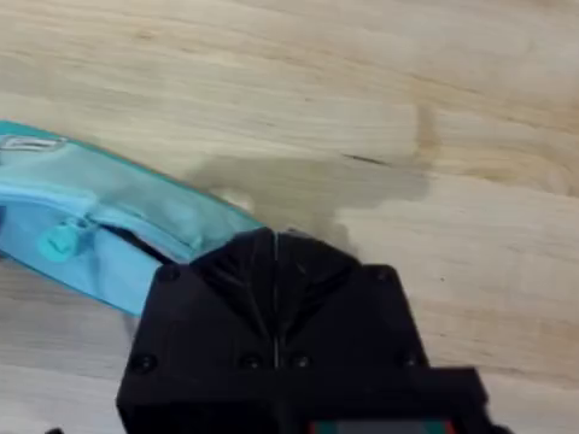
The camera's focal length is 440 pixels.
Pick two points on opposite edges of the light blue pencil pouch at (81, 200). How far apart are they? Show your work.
Physical span ≈ 8.1 cm
Edge pixels: (49, 276), (103, 152)
Apparent span = √((103 − 49)² + (276 − 152)²) = 135 px
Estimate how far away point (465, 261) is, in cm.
31.7
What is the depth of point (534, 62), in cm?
32.0
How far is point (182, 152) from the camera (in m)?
0.306
